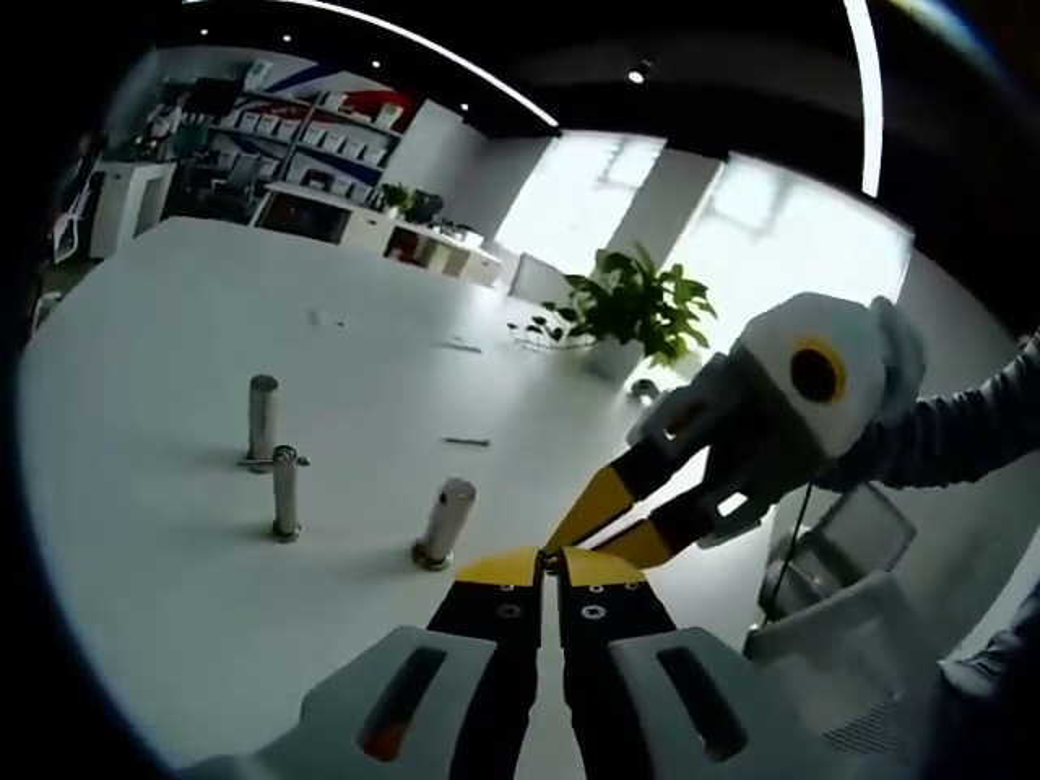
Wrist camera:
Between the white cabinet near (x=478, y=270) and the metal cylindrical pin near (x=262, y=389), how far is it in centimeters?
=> 325.3
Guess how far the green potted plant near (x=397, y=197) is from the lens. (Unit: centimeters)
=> 257.9
